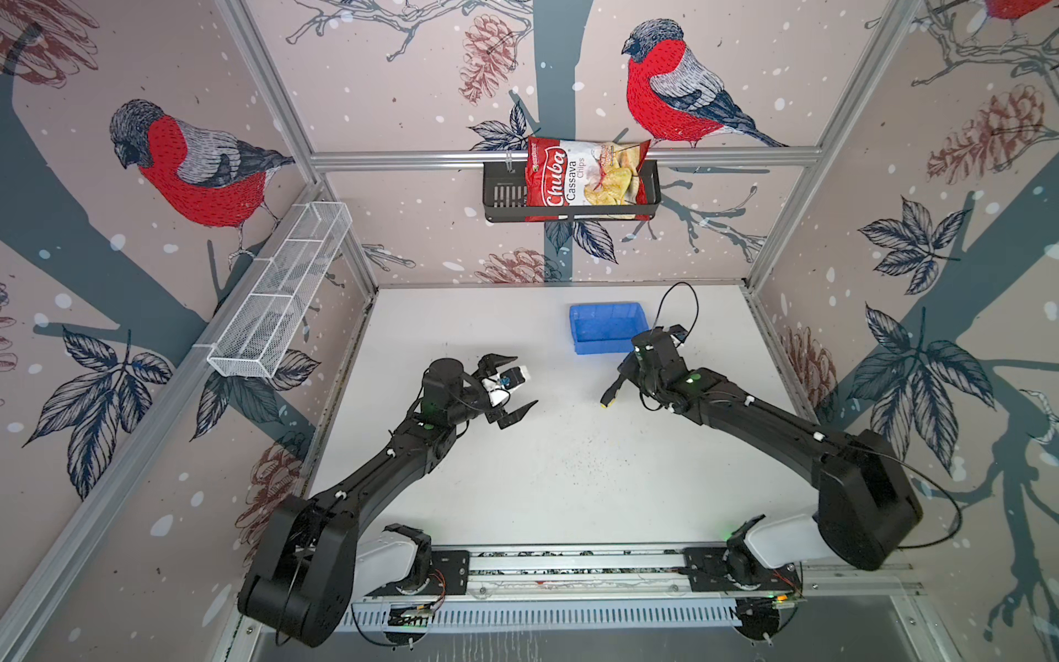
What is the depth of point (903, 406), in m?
0.75
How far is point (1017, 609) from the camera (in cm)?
58.7
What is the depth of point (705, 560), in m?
0.76
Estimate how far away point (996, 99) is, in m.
0.58
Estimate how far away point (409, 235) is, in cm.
115.1
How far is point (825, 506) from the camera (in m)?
0.45
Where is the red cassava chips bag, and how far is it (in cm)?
(561, 172), 89.2 cm
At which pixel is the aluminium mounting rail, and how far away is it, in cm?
(499, 573), 75.8 cm
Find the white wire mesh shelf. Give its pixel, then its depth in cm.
(261, 334), 72.5 cm
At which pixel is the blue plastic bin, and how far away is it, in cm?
(597, 329), 110.6 cm
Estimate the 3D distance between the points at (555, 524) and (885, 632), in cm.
60.2
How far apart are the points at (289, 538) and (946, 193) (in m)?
1.05
